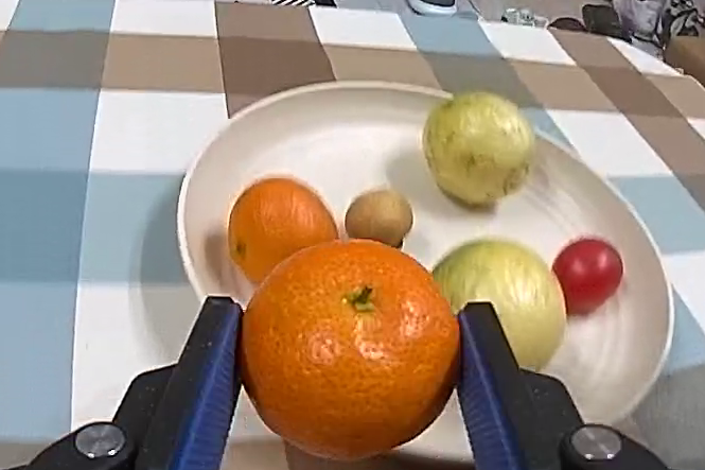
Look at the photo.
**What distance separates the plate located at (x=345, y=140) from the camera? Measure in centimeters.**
32.3

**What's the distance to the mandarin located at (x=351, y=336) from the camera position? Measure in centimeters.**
9.1

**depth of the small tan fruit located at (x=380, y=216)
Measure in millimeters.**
266

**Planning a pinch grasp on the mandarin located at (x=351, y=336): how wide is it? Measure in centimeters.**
3.4

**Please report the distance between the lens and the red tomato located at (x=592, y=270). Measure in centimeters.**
25.9

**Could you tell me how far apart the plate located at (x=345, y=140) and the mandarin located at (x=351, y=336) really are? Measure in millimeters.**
234

